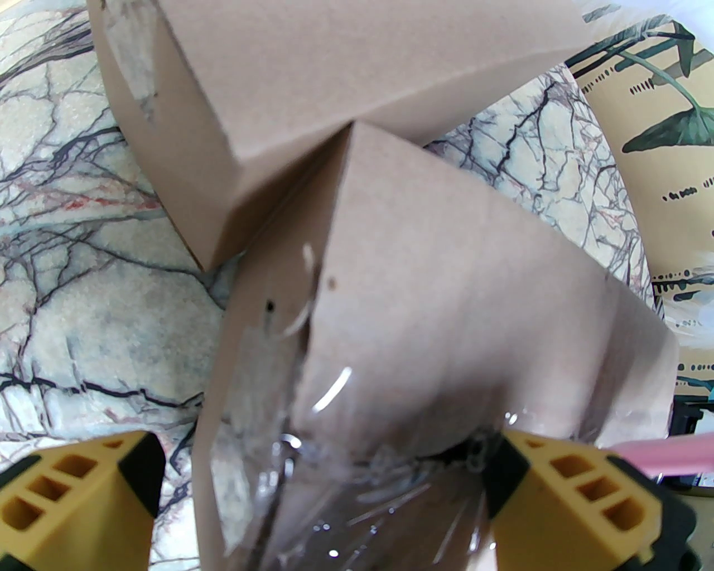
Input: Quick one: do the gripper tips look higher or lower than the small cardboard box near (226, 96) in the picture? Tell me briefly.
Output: The gripper tips are lower in the picture.
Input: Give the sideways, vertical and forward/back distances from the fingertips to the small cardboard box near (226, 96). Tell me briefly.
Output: 1.1 cm left, 8.4 cm up and 0.4 cm forward to get there.
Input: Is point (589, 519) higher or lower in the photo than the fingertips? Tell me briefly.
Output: In the photo, point (589, 519) appears lower than the fingertips.
